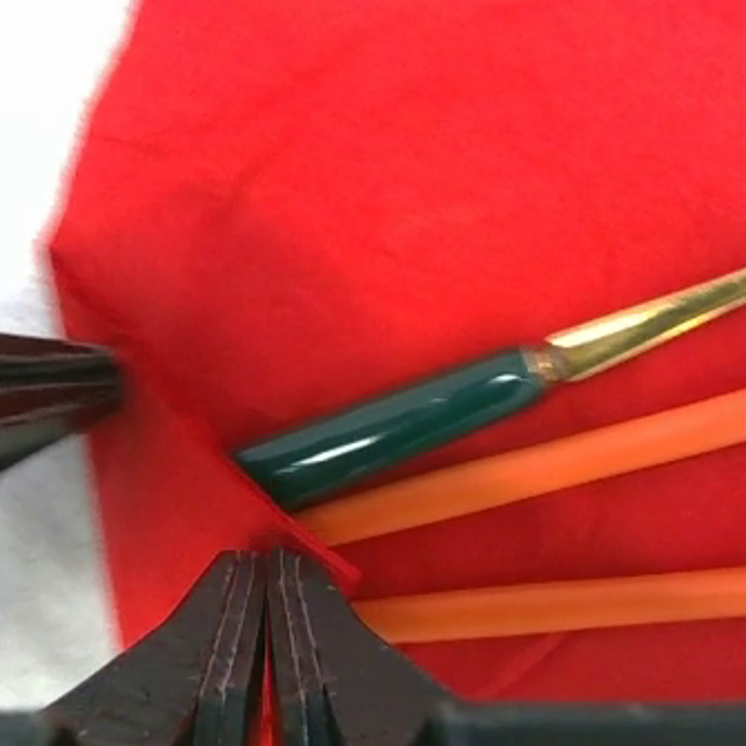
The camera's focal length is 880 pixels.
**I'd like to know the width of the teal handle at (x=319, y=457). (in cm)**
1.1 cm

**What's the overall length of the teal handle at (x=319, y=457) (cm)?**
5.3 cm

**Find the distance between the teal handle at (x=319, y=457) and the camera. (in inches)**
6.1 in

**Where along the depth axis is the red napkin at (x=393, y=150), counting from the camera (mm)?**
148 mm

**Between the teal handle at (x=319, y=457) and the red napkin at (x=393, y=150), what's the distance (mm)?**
54 mm

